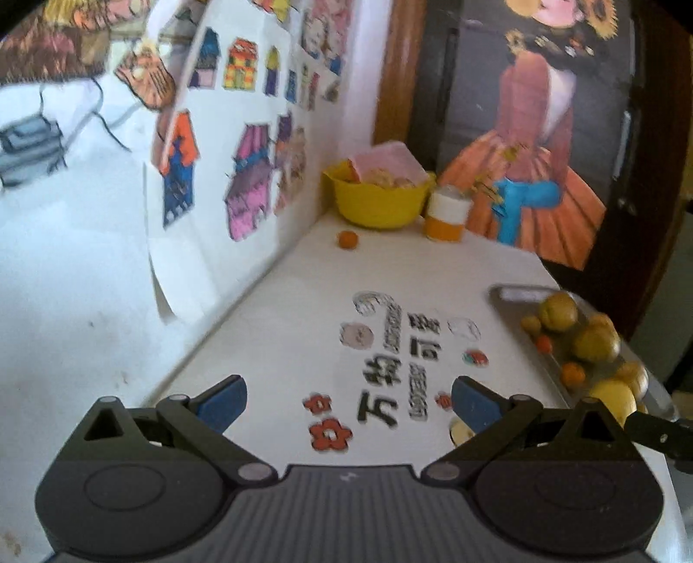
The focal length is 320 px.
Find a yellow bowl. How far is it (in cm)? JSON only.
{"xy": [371, 206], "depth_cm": 53.9}
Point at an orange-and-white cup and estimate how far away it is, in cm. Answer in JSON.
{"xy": [448, 208], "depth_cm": 55.1}
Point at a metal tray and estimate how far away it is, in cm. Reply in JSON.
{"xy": [513, 302], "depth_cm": 43.1}
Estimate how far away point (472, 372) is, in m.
0.292
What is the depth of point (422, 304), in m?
0.389
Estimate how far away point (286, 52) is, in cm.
25.1
